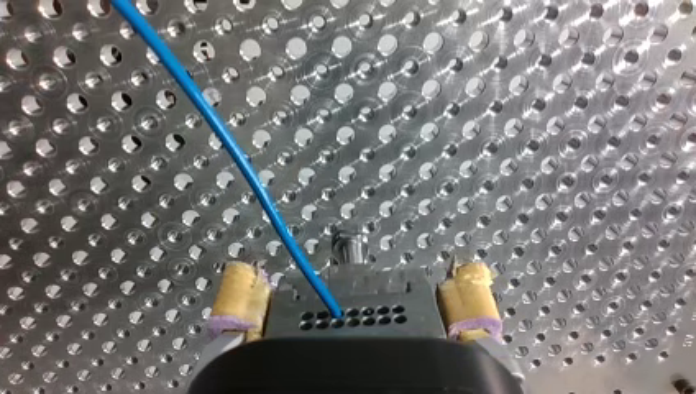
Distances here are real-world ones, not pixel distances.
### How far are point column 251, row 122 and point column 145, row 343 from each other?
about 15.0 centimeters

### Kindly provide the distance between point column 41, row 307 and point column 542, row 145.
about 27.7 centimeters

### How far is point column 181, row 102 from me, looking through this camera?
about 22.4 centimeters

